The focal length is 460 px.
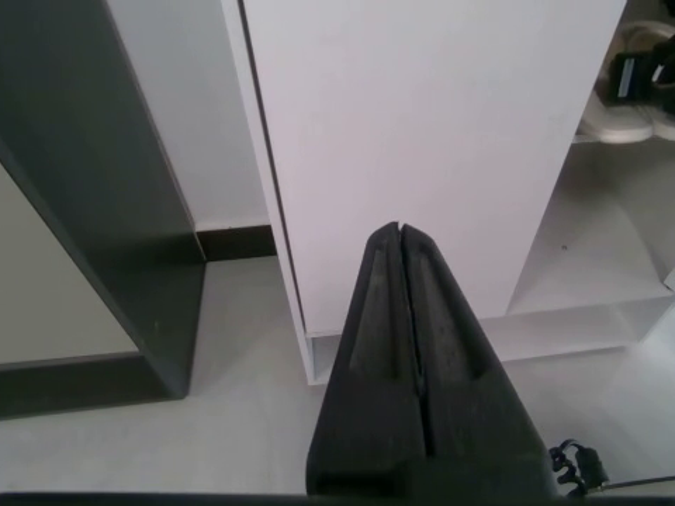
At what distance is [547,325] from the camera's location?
0.494 meters

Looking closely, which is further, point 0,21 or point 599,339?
point 599,339

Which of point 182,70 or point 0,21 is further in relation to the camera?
point 182,70

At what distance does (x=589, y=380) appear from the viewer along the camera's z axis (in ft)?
1.573

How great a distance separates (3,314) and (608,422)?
557 millimetres

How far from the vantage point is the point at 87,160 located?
35.1 centimetres

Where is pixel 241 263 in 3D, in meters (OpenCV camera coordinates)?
(-0.126, 0.014, 0.614)

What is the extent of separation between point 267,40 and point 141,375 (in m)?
0.350

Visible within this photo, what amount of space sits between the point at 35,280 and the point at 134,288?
3.01 inches

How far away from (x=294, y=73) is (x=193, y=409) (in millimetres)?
382

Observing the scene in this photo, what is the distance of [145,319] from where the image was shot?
414 millimetres

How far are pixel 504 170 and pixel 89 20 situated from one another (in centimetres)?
34.1

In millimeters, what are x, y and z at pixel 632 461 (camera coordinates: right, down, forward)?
(288, 204, 424)

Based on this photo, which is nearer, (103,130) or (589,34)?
(589,34)

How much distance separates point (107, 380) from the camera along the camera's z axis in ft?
1.469

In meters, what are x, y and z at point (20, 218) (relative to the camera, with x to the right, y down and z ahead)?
(-0.198, -0.021, 0.296)

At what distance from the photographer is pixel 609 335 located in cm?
48.6

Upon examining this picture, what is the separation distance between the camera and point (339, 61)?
234 millimetres

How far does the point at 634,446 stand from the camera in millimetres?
434

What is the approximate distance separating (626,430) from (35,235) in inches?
21.41

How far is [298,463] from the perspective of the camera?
1.470ft
